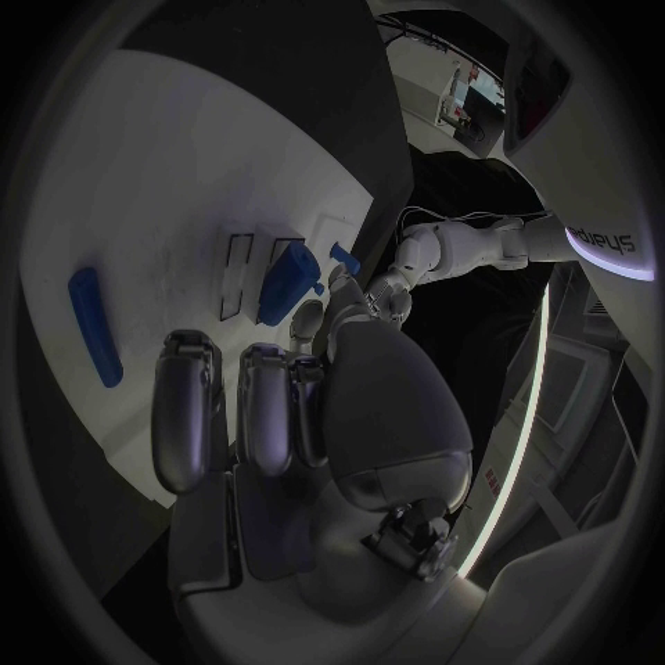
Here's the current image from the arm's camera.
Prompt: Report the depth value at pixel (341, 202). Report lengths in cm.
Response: 21.5 cm

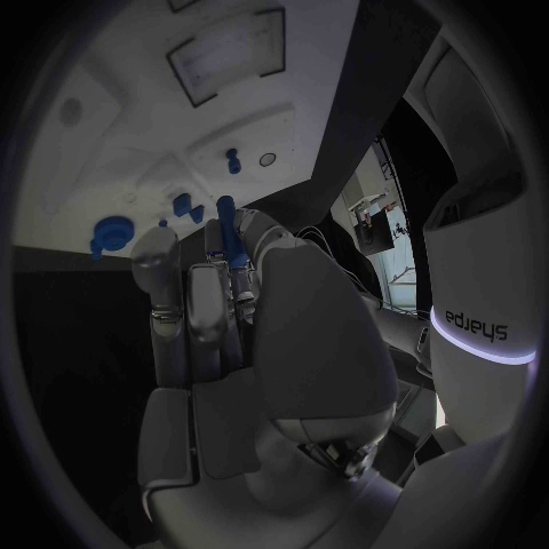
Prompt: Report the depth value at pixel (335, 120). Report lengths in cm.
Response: 14.6 cm

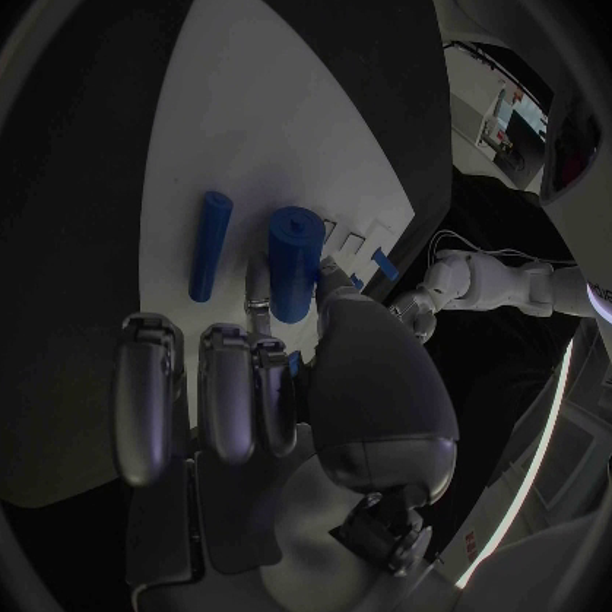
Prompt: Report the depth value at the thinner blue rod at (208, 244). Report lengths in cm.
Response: 8.6 cm

